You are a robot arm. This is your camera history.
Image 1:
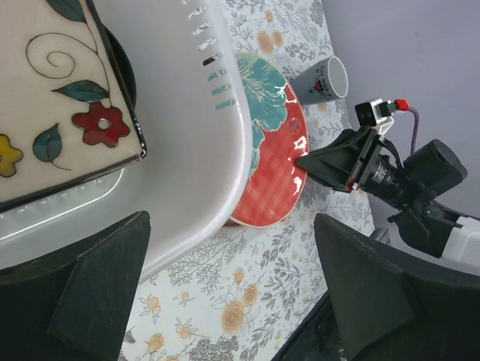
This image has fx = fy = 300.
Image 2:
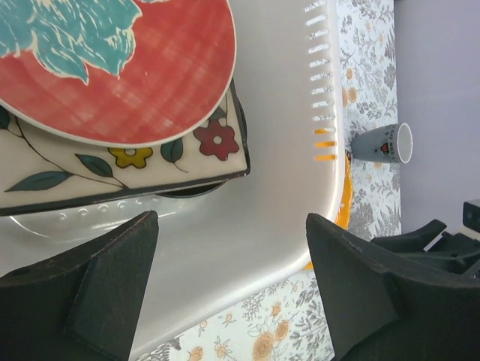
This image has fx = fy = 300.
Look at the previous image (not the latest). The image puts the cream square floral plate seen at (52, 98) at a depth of twenty-three centimetres.
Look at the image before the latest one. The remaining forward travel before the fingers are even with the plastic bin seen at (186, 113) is thirteen centimetres.
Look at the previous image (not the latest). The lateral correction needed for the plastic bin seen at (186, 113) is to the left.
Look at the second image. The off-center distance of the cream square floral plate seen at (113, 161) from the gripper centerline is nine centimetres left.
